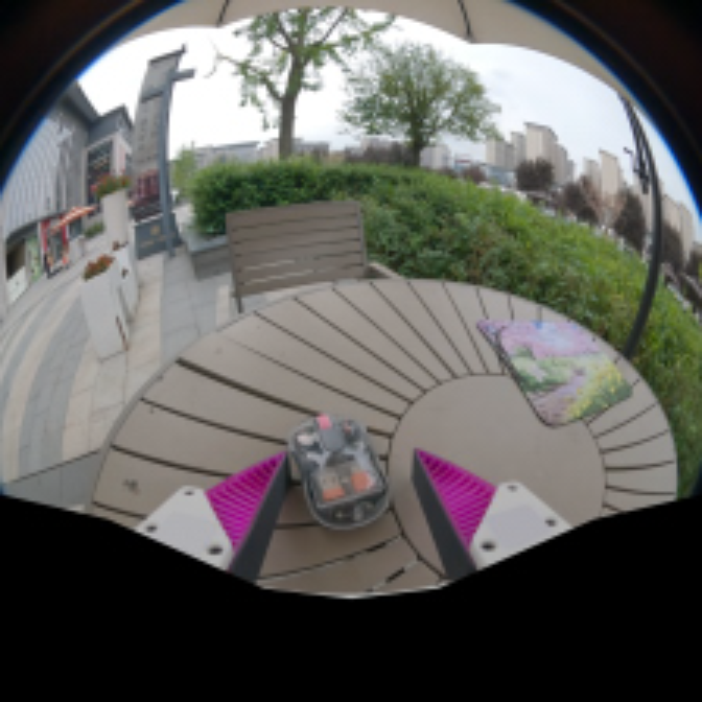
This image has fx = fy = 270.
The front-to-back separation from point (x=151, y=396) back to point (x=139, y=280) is 2.546 m.
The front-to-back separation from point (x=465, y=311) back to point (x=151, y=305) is 1.780 m.
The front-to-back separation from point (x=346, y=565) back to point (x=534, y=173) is 3.611 m.
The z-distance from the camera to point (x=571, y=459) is 0.194 m.
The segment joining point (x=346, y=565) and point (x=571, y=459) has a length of 0.240 m.
